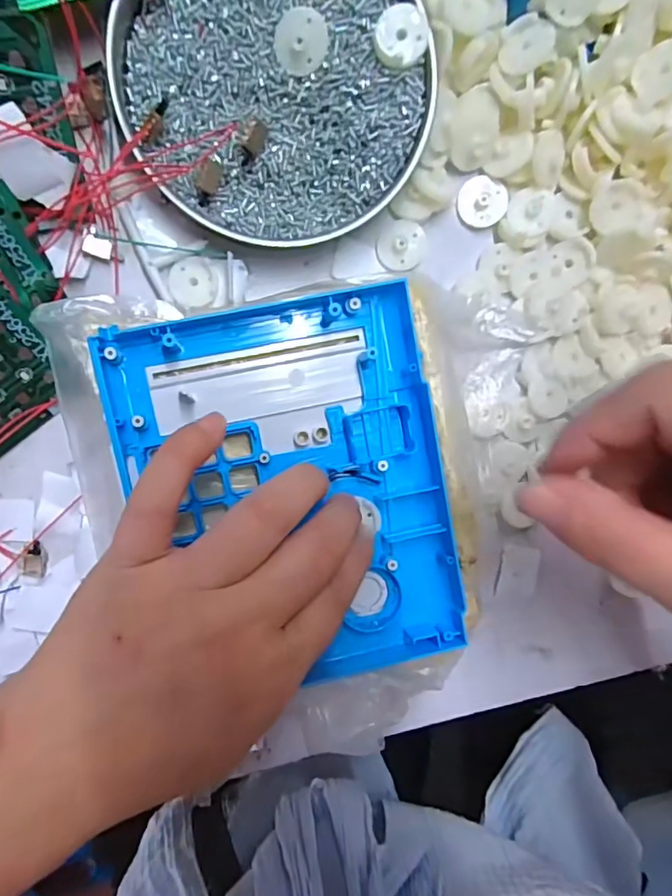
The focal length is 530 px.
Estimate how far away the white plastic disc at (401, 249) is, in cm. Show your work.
Endpoints: (400, 219), (400, 272)
Physical span ≈ 2.6 cm
Span in pixels = 272 − 219 = 53 px
Distance from the camera = focal length × physical span / span in pixels = 530 × 2.6 / 53 = 26.0 cm
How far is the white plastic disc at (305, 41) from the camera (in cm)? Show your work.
Endpoints: (301, 6), (301, 76)
Physical span ≈ 3.1 cm
Span in pixels = 76 − 6 = 70 px
Distance from the camera = focal length × physical span / span in pixels = 530 × 3.1 / 70 = 23.5 cm
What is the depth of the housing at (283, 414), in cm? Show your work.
Endpoints: (249, 306), (313, 682)
Physical span ≈ 16.8 cm
Span in pixels = √((313 − 249)² + (682 − 306)²) = 381 px
Distance from the camera = focal length × physical span / span in pixels = 530 × 16.8 / 381 = 23.4 cm
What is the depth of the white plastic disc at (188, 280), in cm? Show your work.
Endpoints: (191, 256), (191, 309)
Physical span ≈ 2.5 cm
Span in pixels = 309 − 256 = 53 px
Distance from the camera = focal length × physical span / span in pixels = 530 × 2.5 / 53 = 25.0 cm
